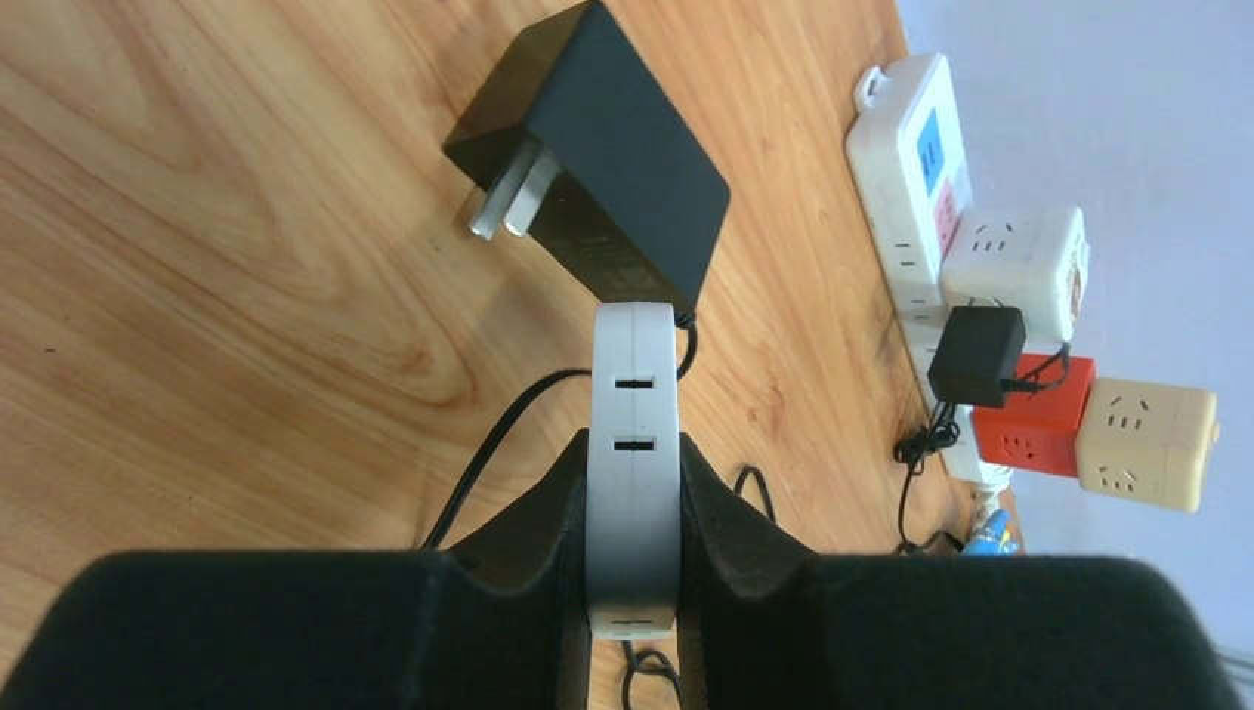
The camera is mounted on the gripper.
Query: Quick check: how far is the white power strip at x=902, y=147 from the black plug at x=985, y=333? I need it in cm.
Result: 10.8 cm
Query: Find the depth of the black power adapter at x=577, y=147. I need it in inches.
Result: 5.7 in
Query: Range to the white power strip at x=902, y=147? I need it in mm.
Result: 299 mm
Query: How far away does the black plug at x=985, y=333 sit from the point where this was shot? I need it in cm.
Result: 33.0 cm
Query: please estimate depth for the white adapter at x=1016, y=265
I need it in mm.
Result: 320 mm
